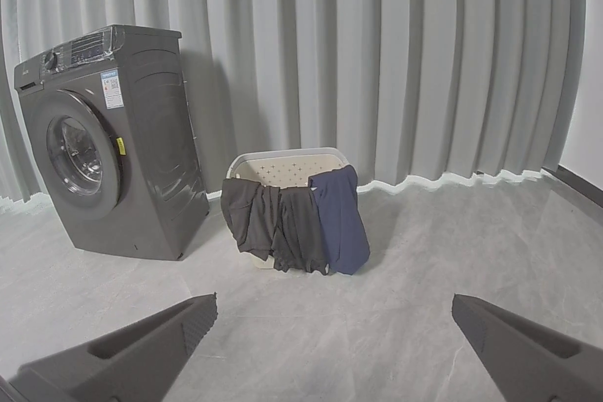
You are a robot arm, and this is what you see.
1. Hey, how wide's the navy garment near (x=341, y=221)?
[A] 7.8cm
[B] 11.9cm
[B]
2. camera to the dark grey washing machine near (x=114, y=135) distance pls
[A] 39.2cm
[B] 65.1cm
[B]
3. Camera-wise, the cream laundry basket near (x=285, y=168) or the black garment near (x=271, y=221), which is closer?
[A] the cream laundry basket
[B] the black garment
[B]
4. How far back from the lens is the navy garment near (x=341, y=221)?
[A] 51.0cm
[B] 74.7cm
[B]
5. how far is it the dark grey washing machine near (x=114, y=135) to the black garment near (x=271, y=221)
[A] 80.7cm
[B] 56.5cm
[B]
